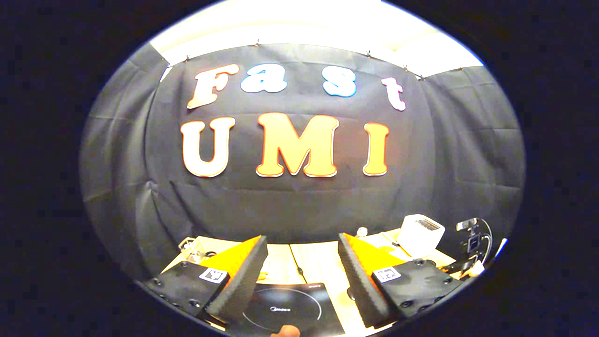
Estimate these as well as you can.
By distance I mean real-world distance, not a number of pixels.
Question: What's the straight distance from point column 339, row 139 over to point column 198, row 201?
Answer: It's about 77.7 centimetres.

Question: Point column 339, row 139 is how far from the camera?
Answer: About 66.9 centimetres.

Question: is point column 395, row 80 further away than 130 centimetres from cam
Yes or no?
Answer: No.

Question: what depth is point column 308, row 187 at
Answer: I'd say 66.3 centimetres.

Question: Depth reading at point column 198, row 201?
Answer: Around 60.8 centimetres.

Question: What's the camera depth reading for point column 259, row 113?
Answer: 62.0 centimetres or so.

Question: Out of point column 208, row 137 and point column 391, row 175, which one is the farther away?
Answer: Point column 391, row 175, by depth.

